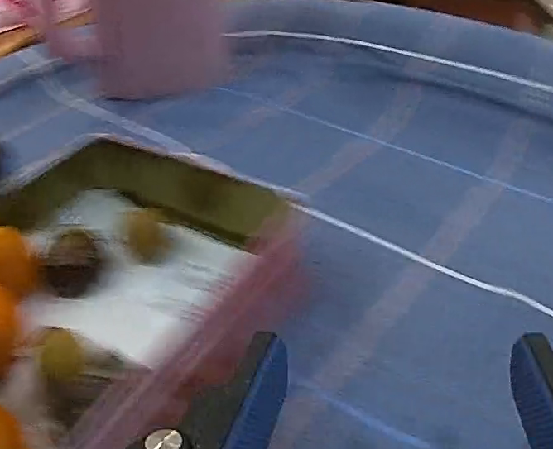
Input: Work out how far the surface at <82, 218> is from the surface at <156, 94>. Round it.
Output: 18 cm.
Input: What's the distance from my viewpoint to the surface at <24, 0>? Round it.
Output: 215 cm.
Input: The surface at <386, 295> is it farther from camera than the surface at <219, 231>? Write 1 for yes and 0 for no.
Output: 0
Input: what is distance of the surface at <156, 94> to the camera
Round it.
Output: 43 cm.
